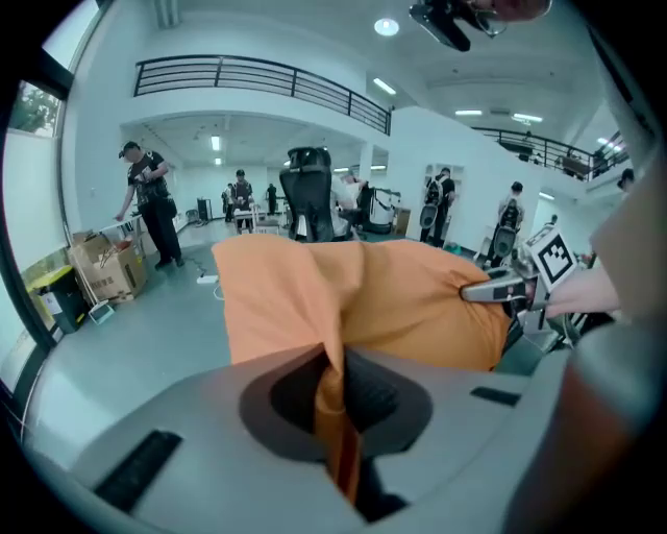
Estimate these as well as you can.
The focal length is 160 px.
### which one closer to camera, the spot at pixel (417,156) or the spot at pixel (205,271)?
spot at pixel (205,271)

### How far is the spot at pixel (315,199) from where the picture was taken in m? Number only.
1.13

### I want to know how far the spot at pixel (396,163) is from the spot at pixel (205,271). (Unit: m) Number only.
4.96

